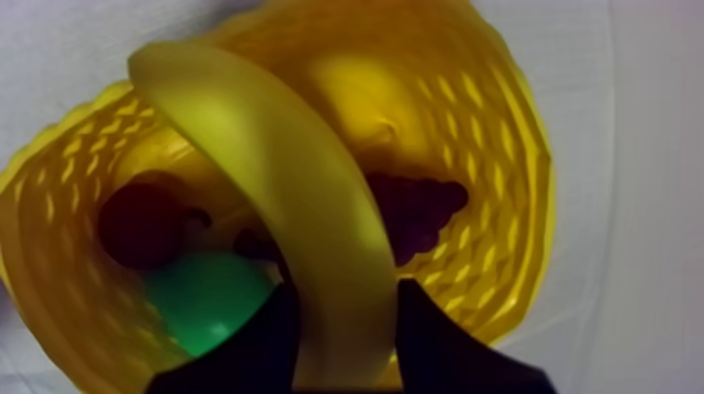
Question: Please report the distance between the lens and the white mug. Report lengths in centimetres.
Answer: Not in this picture

